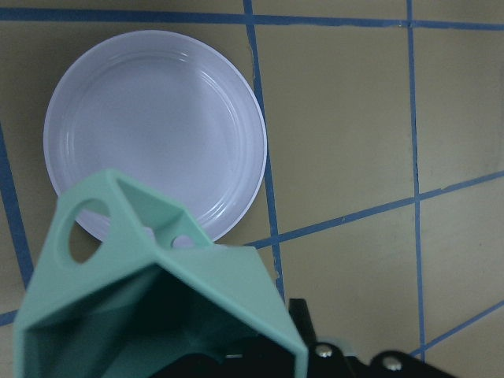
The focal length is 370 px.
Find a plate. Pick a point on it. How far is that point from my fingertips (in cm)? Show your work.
Where the fingertips would meet: pixel (282, 321), depth: about 16.0 cm
Plate: pixel (153, 106), depth: about 33.6 cm
Ahead = object depth - fingertip depth = 33.6 - 16.0 = 17.6 cm
Right of the fingertips: about -10.5 cm
Down from the fingertips: about -13.4 cm
Straight-line distance = sqrt(ahead^2 + right^2 + down^2) = sqrt(17.6^2 + (-10.5)^2 + (-13.4)^2) = 24.5 cm
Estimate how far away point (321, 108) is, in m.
0.414
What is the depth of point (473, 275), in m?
0.545
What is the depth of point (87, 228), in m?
0.313
